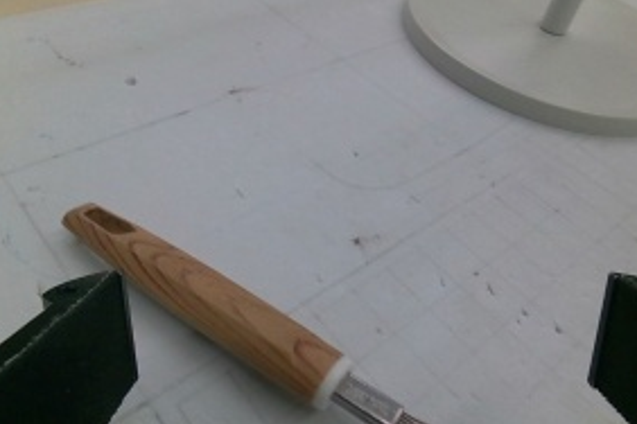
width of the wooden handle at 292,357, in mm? Approx. 20 mm
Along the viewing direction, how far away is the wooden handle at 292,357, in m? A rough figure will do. Approx. 0.15 m
